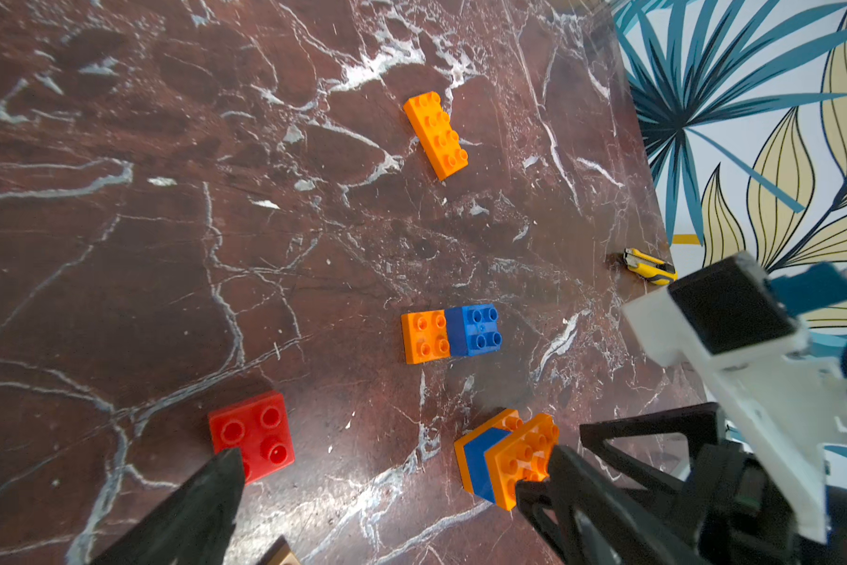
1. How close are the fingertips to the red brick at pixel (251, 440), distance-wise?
Approximately 83 mm.
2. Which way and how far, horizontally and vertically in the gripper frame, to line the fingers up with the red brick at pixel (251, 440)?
Left by 65 mm and down by 37 mm.
